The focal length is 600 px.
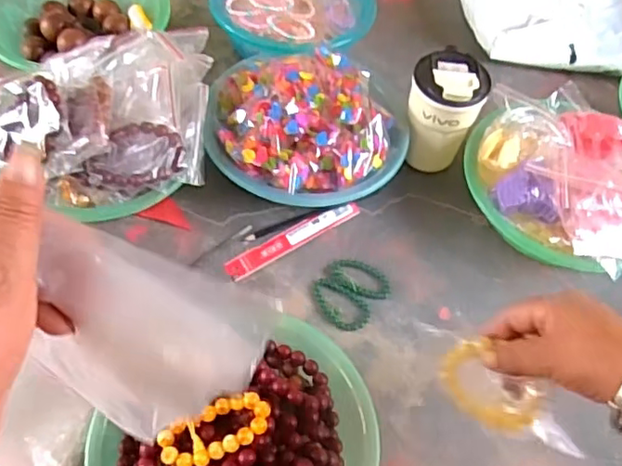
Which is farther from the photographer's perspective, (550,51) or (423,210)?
(550,51)

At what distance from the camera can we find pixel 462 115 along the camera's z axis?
677 millimetres

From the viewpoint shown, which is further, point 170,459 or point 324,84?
point 324,84

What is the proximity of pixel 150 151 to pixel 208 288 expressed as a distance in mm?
399

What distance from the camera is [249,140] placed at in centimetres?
65.2

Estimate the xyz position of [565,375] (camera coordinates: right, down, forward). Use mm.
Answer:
(153, 86, 361)

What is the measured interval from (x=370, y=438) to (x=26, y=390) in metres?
0.300

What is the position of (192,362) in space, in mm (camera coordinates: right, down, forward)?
(-56, 61, 282)

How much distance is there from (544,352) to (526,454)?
0.856 ft

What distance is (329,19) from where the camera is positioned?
0.810m

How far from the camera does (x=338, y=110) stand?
670 mm

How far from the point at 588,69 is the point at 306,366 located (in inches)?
25.13

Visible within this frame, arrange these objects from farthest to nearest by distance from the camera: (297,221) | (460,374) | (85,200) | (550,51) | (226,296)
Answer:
1. (550,51)
2. (297,221)
3. (85,200)
4. (460,374)
5. (226,296)

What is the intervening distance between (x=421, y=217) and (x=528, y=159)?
0.140m

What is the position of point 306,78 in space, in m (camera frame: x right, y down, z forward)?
(-0.005, -0.174, 0.674)

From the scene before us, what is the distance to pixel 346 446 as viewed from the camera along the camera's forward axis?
0.530 m

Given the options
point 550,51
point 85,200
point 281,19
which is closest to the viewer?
point 85,200

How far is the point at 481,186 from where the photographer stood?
2.200 ft

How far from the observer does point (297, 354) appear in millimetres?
564

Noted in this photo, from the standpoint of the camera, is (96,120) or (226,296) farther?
(96,120)

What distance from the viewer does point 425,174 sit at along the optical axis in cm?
75.1

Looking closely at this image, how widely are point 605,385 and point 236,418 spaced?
280 mm

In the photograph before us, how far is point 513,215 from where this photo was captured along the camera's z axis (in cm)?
67.7
